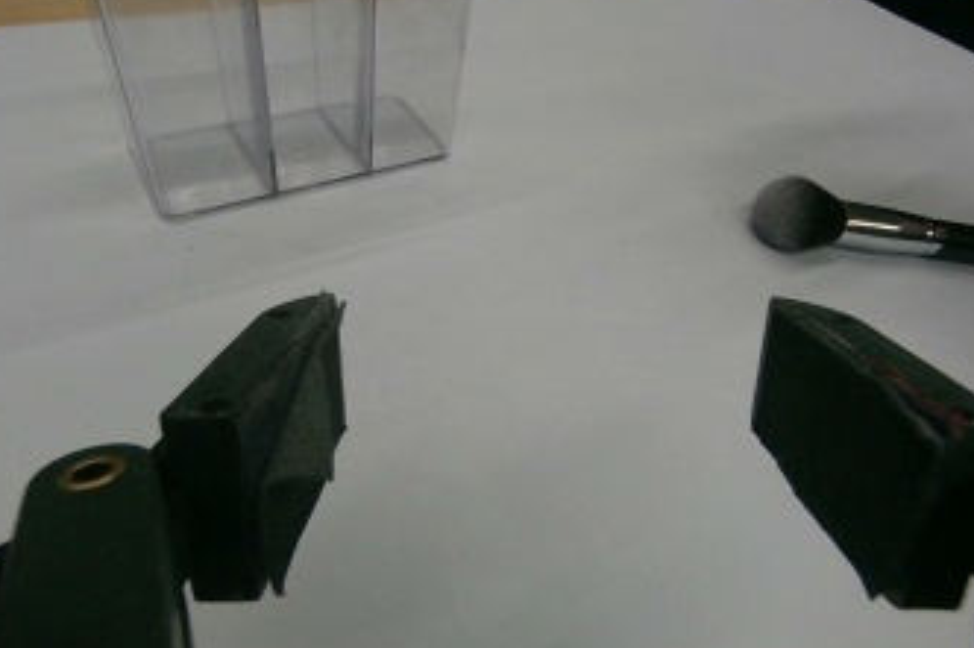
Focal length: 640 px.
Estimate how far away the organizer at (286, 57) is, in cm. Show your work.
Physical size ≈ 12.5 cm
Edge pixels: (118, 86), (456, 86)
Apparent size = 456 - 118 = 338 px
Distance from the camera = focal length · physical size / apparent size = 640 · 12.5 / 338 = 23.7 cm
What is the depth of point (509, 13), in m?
0.422
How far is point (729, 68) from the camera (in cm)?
41.4
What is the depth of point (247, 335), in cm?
8.5
